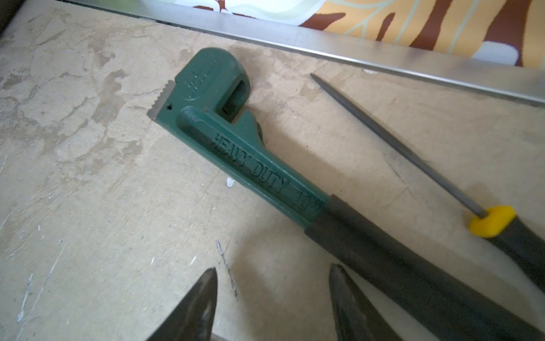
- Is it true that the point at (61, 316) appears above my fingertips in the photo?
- no
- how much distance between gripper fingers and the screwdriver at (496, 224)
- 4.0 in
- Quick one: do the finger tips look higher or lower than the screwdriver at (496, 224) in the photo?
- lower
